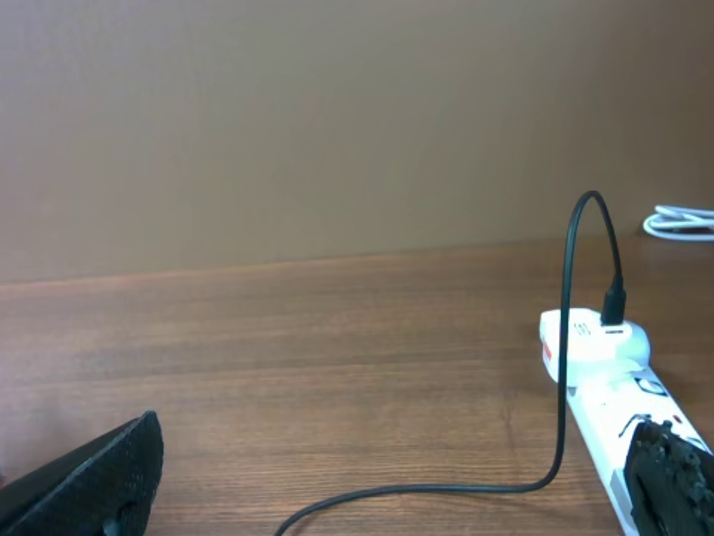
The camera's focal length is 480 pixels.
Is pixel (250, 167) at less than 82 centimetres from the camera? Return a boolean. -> true
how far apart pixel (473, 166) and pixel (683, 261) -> roughly 26.5 centimetres
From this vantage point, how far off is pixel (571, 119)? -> roughly 54.7 centimetres
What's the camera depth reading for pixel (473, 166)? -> roughly 57.9 centimetres
